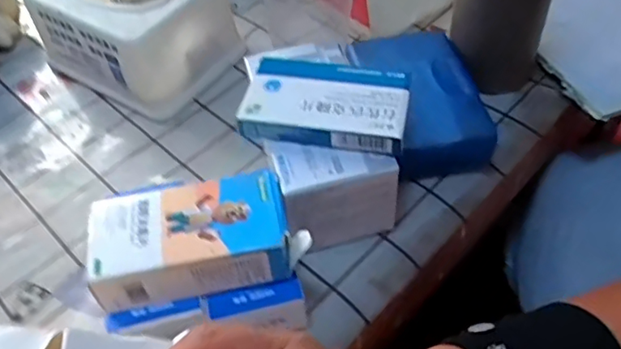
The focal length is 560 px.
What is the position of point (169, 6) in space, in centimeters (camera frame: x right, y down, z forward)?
(-10.8, -12.9, 43.1)

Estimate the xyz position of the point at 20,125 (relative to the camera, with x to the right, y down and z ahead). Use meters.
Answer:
(-0.247, -0.042, 0.480)

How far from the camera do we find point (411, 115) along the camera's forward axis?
1.312ft

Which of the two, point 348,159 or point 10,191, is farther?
point 10,191

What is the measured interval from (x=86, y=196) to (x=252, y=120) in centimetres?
16.3

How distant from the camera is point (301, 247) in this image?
1.012 ft

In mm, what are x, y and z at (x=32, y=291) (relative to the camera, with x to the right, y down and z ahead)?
(-184, 77, 373)

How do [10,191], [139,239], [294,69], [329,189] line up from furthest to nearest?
[10,191]
[294,69]
[329,189]
[139,239]

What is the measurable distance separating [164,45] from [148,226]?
0.179 m

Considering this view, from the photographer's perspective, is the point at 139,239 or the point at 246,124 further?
the point at 246,124

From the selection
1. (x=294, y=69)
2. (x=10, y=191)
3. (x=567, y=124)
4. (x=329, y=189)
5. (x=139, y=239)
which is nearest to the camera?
(x=139, y=239)

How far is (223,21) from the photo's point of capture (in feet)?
1.584

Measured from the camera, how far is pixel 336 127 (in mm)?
329

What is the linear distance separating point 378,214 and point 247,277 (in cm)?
9.9

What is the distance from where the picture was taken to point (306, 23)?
0.543m

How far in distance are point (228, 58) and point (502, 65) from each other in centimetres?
23.6

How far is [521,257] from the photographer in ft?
1.787

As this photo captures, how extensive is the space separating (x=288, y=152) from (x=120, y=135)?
190 millimetres

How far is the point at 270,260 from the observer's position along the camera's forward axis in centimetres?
30.3

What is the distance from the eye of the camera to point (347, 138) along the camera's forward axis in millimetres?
331

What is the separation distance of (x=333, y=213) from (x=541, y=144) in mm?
200

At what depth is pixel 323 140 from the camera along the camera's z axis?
33.8cm
